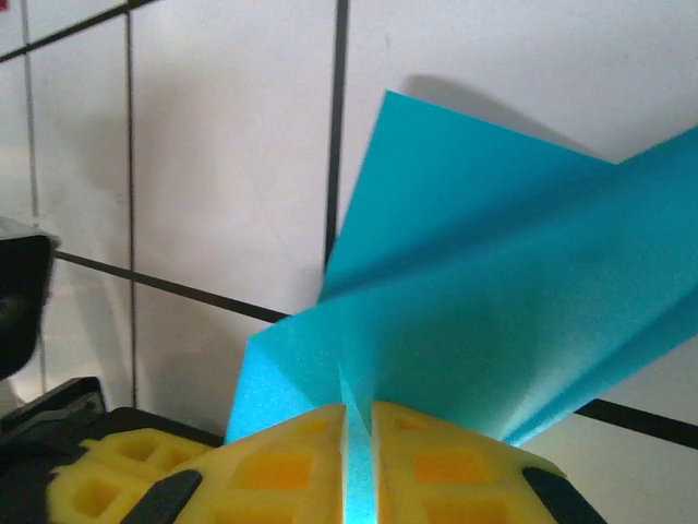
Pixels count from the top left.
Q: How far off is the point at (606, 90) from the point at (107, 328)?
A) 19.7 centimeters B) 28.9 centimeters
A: A)
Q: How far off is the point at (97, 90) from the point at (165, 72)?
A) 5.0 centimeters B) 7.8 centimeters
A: A)
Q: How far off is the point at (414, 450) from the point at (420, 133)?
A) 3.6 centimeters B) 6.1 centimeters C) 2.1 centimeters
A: B)
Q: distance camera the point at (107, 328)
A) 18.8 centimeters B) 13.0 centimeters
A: A)
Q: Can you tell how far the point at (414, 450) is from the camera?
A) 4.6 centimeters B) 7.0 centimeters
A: B)
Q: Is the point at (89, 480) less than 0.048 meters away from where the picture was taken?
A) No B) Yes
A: A)
